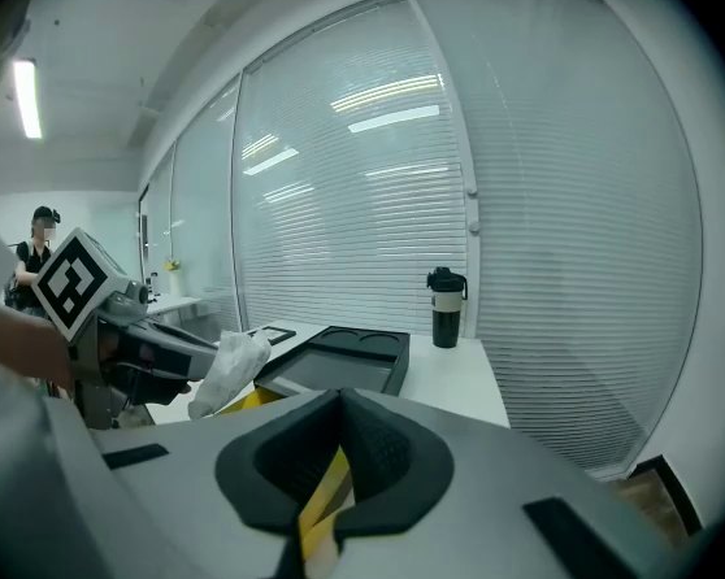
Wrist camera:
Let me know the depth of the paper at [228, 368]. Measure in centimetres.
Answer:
13.6 cm.
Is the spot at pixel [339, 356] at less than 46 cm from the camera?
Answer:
Yes.
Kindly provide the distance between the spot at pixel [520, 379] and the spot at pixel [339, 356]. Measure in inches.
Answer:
23.0 in.
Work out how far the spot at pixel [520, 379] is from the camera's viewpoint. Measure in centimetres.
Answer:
50.3 cm.
